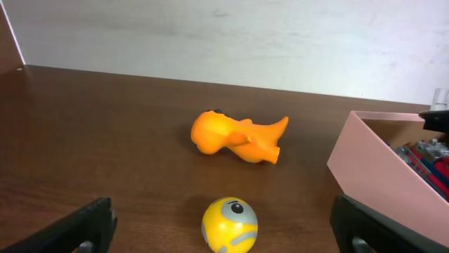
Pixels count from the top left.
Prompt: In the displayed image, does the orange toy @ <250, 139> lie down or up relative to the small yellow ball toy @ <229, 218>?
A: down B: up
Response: B

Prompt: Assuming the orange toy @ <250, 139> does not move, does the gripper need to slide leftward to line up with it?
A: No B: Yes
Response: A

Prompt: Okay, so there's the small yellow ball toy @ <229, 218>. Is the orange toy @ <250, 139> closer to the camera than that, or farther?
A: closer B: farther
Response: B

